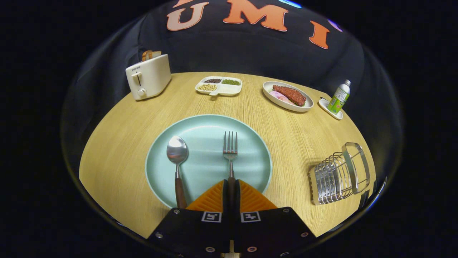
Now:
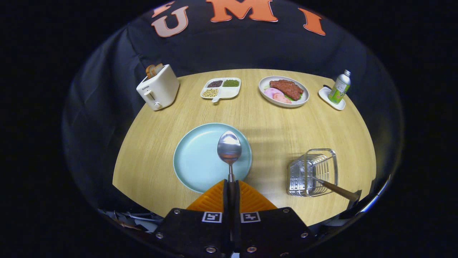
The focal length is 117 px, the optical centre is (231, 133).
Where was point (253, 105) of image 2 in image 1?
[257, 105]
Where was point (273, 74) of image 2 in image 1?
[274, 80]
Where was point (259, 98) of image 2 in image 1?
[263, 99]
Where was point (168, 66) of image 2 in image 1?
[166, 55]
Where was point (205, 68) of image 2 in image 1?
[201, 68]
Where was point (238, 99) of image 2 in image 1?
[239, 98]
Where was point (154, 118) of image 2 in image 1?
[134, 108]
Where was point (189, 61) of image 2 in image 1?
[186, 58]
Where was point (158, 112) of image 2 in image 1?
[140, 102]
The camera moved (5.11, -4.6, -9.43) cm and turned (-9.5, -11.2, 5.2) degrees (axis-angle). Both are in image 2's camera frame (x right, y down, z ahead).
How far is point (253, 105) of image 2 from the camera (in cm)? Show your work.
Match in image 1: (257, 105)
Lens distortion: too large to triangulate
Depth by eye ≈ 38.2 cm
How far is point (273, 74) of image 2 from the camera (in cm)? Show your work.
Match in image 1: (274, 80)
Lens distortion: too large to triangulate
Depth by eye ≈ 49.8 cm
